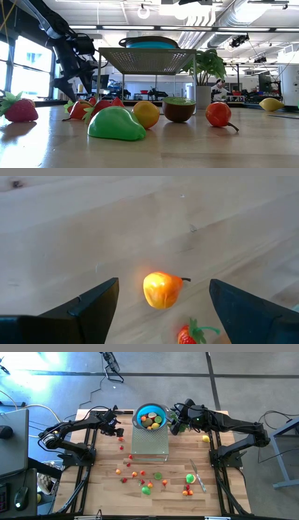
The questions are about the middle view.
Relative to the TCP, is the strawberry at <187, 336> off to the right?
A) No B) Yes

B

how about the strawberry at <187, 336>, up or down from the gripper axis in the gripper cam?
A) up B) down

B

